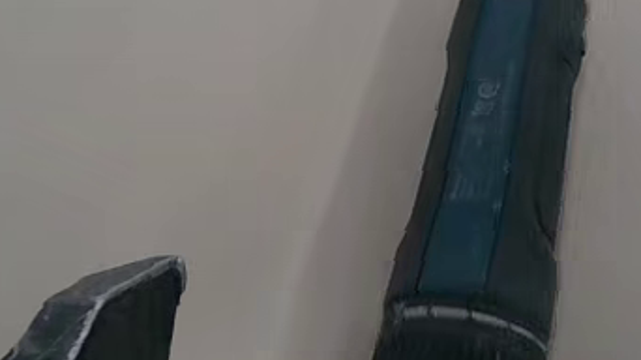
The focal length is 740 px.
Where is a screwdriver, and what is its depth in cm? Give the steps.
Position in the image: (490, 201)
Endpoints: (403, 237), (556, 264)
Size in pixels = √((556 - 403)² + (264 - 237)²) = 155 px
True size ≈ 3.5 cm
Distance = focal length × true size / size in pixels = 740 × 3.5 / 155 = 16.7 cm
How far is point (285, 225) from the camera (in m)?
0.204
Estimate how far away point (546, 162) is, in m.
0.179
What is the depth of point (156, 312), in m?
0.090
